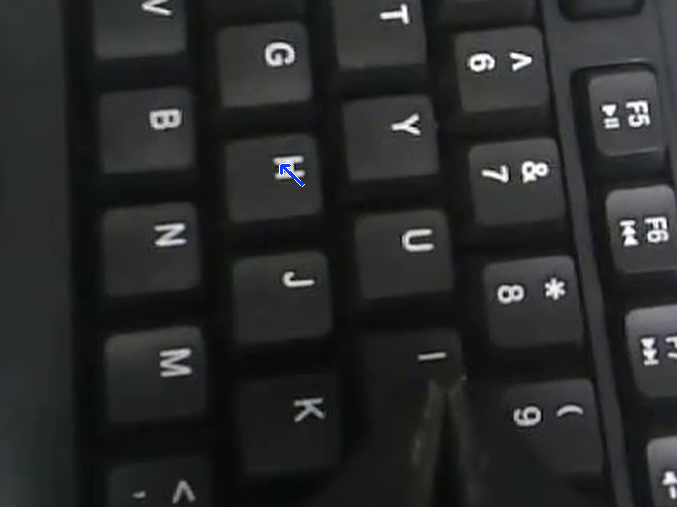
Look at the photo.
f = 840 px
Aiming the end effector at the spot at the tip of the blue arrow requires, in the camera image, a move up.
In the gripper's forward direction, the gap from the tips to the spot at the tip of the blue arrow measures 1.2 inches.
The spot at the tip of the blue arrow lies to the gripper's left.
